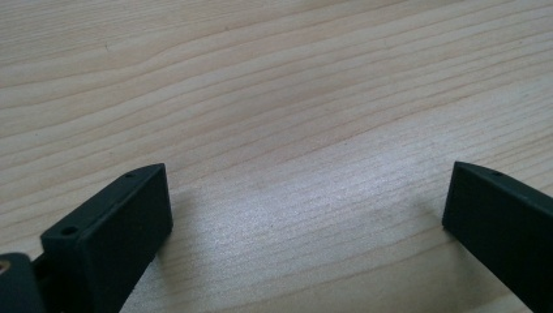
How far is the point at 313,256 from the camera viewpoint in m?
0.103

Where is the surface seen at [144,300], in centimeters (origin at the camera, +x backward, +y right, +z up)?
(-9.8, -4.6, -5.0)

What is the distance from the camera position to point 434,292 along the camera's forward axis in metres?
0.098

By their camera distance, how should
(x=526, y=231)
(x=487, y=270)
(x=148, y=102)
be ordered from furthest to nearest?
(x=148, y=102) → (x=487, y=270) → (x=526, y=231)

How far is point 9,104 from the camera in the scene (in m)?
0.133

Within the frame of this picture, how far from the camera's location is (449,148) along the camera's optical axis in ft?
0.396

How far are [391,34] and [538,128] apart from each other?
0.080 m

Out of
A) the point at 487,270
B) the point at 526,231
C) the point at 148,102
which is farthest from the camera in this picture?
the point at 148,102

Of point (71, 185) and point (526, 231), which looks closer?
point (526, 231)

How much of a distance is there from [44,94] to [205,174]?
92 millimetres

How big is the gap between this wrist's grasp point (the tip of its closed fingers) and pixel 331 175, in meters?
0.013

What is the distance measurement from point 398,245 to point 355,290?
23 mm

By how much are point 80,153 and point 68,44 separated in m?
0.071

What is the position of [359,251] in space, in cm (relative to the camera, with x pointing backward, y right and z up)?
(-10.3, 3.0, -3.4)

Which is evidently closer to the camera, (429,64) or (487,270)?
(487,270)

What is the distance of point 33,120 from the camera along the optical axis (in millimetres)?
129

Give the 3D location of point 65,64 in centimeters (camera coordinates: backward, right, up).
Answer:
(-14.4, -10.8, 4.7)

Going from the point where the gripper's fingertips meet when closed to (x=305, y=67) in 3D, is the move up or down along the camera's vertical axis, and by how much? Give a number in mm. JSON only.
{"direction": "up", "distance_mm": 52}

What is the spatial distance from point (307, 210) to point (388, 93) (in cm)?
7.0

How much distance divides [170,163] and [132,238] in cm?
5.3

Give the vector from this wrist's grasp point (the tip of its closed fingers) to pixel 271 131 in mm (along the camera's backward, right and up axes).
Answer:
(-12, -12, 19)

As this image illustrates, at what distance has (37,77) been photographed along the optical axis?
14.0 cm

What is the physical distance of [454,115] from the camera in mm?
128

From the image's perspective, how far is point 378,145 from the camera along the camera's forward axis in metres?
0.122

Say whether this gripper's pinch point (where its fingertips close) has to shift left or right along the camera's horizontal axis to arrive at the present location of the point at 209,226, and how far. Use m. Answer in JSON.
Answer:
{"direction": "left", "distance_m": 0.035}

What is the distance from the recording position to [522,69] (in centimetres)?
13.9
